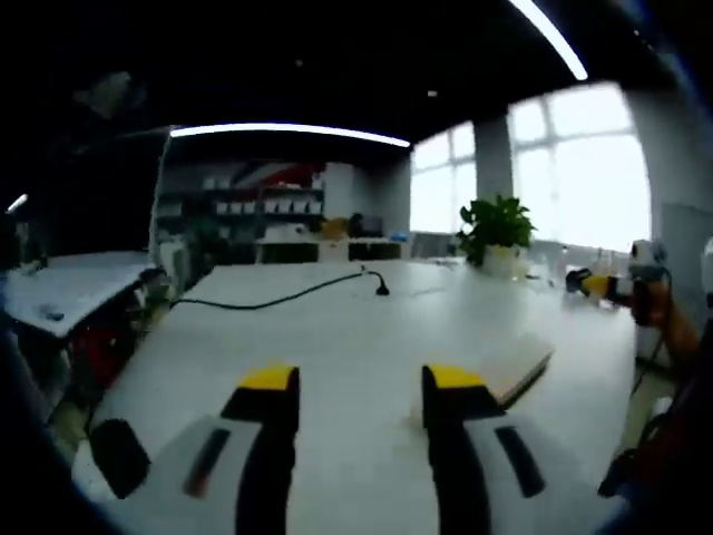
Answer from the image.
Checking: how far is the white table at column 334, row 334 from my camera right now?
370 millimeters.
I want to know how far the surface at column 459, row 279 is from the camera.
835 millimeters.
Based on this photo, what's the distance between the closed beige cutlery case at column 519, row 375 and the white table at column 334, row 334?
283 millimeters.
